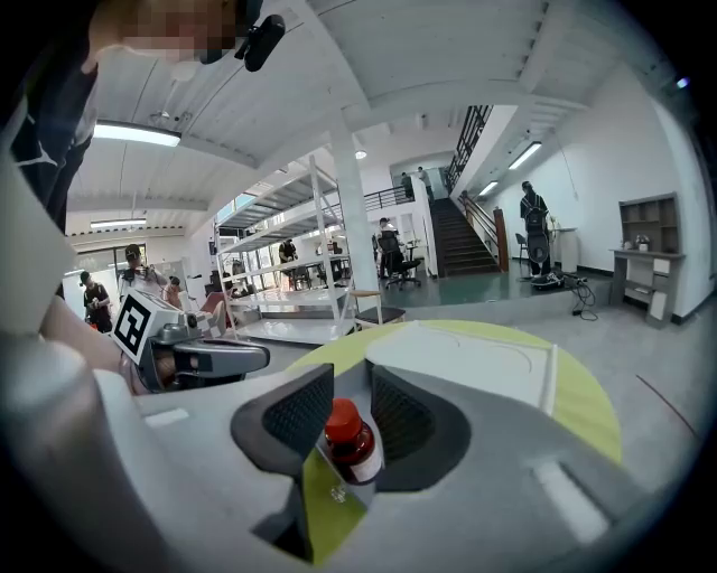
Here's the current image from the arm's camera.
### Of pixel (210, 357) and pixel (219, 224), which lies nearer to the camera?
Pixel (210, 357).

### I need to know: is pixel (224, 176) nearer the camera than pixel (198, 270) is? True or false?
True.

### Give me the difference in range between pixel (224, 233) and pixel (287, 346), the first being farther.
Roughly 9.5 feet.

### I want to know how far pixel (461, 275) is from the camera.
Roughly 9.9 feet.

